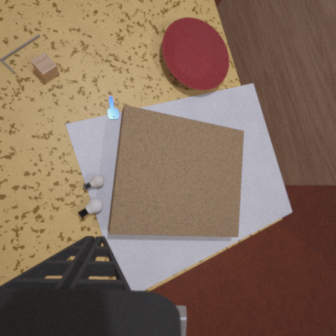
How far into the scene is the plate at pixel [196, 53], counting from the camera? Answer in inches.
18.8

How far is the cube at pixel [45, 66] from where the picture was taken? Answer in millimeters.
354

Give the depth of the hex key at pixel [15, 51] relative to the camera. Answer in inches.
14.3

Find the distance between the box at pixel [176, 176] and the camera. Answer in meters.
0.404

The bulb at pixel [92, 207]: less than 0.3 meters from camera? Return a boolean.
false

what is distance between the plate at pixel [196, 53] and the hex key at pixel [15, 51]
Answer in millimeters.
342

